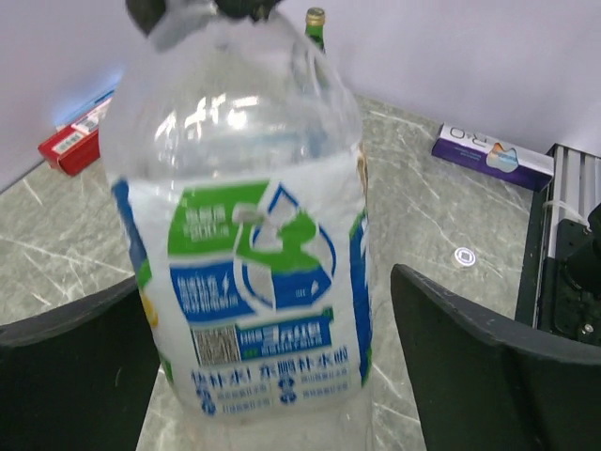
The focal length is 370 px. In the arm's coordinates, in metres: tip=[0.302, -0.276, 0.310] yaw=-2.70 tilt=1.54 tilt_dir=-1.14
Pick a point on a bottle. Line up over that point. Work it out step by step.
Bottle: at (230, 157)
Going straight down, the gripper lands at: (284, 271)
Offset right in the image ≈ -0.013 m
Offset up in the image ≈ -0.017 m, ignoring height (the point only appears above the landing spot because of the viewpoint)
Image right, in the arm's axes = (cos(yaw), sin(yaw)) = (cos(-2.70), sin(-2.70)) = (-0.904, -0.427)
Image up, in the arm's axes = (-sin(yaw), cos(yaw)) = (0.427, -0.904)
Move = offset right * image right + offset up * image up = -0.013 * (-0.904, -0.427) + (-0.017) * (0.427, -0.904) = (0.004, 0.021) m
Goal = tip + move = (0.302, -0.276) + (0.004, 0.021) = (0.306, -0.255) m
Distance to move = sqrt(0.004^2 + 0.021^2) = 0.021 m
Lined up before the move (within 0.02 m)? 0.021 >= 0.02, so no
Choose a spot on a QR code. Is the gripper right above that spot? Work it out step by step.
QR code: at (218, 343)
Going straight down, the gripper lands at: (284, 271)
Offset right in the image ≈ -0.015 m
Offset up in the image ≈ -0.046 m
Image right, in the arm's axes = (cos(yaw), sin(yaw)) = (cos(-2.70), sin(-2.70)) = (-0.904, -0.427)
Image up, in the arm's axes = (-sin(yaw), cos(yaw)) = (0.427, -0.904)
Move = offset right * image right + offset up * image up = -0.015 * (-0.904, -0.427) + (-0.046) * (0.427, -0.904) = (-0.006, 0.048) m
Goal = tip + move = (0.302, -0.276) + (-0.006, 0.048) = (0.296, -0.228) m
Distance to move = sqrt((-0.006)^2 + 0.048^2) = 0.048 m
Lined up (within 0.02 m)? 0.048 >= 0.02, so no
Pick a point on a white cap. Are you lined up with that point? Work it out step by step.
White cap: at (464, 258)
Going straight down, the gripper lands at: (284, 271)
Offset right in the image ≈ 0.251 m
Offset up in the image ≈ 0.205 m
Image right, in the arm's axes = (cos(yaw), sin(yaw)) = (cos(-2.70), sin(-2.70)) = (-0.904, -0.427)
Image up, in the arm's axes = (-sin(yaw), cos(yaw)) = (0.427, -0.904)
Move = offset right * image right + offset up * image up = 0.251 * (-0.904, -0.427) + 0.205 * (0.427, -0.904) = (-0.139, -0.292) m
Goal = tip + move = (0.302, -0.276) + (-0.139, -0.292) = (0.163, -0.568) m
Distance to move = sqrt((-0.139)^2 + (-0.292)^2) = 0.323 m
Lined up (within 0.02 m)? 0.323 >= 0.02, so no
